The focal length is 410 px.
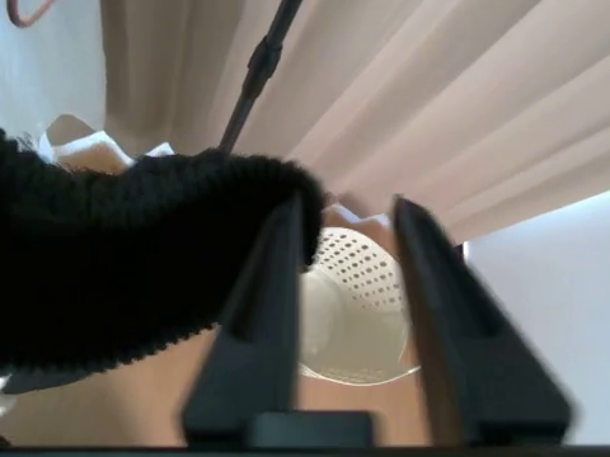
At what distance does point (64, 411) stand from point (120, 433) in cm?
13.9

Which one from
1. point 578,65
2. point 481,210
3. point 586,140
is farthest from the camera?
point 481,210

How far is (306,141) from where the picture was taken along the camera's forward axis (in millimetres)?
1087

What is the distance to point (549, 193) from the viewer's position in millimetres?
1148

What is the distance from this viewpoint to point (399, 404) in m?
1.33

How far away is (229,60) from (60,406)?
2.912ft

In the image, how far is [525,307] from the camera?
116.2cm

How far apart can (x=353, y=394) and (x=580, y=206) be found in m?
0.84

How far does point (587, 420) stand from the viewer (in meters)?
0.93

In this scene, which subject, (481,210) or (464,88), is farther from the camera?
(481,210)

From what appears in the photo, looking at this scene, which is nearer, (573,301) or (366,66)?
(366,66)

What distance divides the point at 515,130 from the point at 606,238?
375mm

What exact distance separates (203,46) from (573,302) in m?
1.07

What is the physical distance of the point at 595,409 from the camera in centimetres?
91.7

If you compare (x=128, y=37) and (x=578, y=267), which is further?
(x=578, y=267)

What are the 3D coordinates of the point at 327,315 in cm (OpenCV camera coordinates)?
(7.3, 27.8, 132.0)

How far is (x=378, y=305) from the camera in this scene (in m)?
1.18

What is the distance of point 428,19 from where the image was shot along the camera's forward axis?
0.68 metres

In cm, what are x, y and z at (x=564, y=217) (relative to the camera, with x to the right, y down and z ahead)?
(72.2, -3.0, 111.6)

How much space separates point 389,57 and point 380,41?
0.158 feet

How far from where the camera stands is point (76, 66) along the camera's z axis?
2.536 feet

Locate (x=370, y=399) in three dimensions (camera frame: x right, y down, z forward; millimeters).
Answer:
(207, 537, 1289)

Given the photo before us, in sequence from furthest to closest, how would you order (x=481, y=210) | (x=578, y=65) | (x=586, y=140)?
(x=481, y=210) → (x=586, y=140) → (x=578, y=65)
